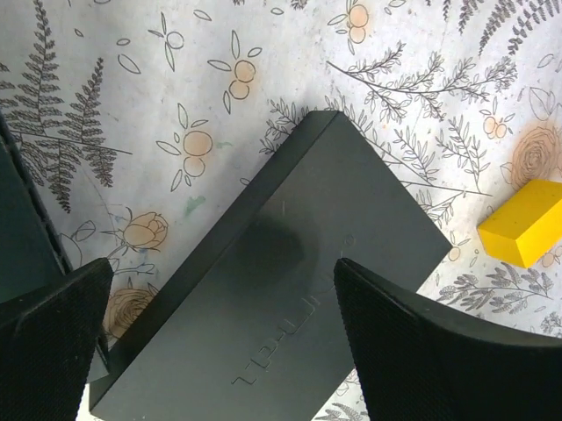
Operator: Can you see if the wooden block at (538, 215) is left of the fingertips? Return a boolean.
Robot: False
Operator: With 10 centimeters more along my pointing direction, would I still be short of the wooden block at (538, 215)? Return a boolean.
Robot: False
